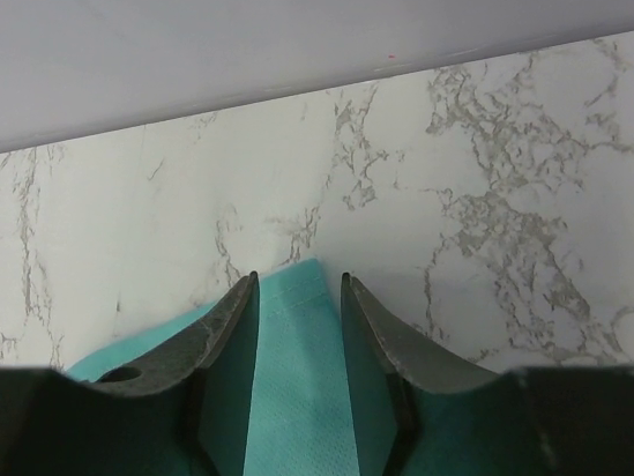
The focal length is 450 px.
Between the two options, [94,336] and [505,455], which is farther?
[94,336]

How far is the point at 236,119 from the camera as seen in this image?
0.196 m

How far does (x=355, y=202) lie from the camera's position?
0.527 feet

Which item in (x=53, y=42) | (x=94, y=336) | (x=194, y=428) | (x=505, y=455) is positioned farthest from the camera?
(x=94, y=336)

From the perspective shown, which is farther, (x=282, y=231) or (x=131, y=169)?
(x=131, y=169)

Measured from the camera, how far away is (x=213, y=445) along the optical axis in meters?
0.075

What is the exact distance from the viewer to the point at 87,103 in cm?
21.4

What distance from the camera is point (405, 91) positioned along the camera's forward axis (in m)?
0.159

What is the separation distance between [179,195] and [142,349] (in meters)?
0.069

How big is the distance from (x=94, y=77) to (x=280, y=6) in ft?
0.331

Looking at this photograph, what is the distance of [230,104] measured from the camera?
0.202 meters

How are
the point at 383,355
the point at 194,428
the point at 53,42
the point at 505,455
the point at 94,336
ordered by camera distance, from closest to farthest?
the point at 505,455 → the point at 194,428 → the point at 383,355 → the point at 53,42 → the point at 94,336

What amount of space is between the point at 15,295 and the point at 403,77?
24.3 cm

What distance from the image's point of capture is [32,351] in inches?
9.31

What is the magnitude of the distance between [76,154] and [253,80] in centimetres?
13.3

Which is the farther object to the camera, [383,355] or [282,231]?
[282,231]

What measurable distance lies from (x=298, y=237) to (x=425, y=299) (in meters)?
0.052

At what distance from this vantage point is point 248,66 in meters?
0.168

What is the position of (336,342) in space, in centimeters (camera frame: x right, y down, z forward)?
(0.7, 3.5, 15.3)

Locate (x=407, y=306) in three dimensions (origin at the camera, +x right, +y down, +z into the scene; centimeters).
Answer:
(2.9, 2.2, 14.5)

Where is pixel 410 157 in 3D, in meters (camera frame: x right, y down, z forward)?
(0.032, -0.027, 0.154)

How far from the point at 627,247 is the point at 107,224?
0.215 m

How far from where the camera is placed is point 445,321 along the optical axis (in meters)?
0.139
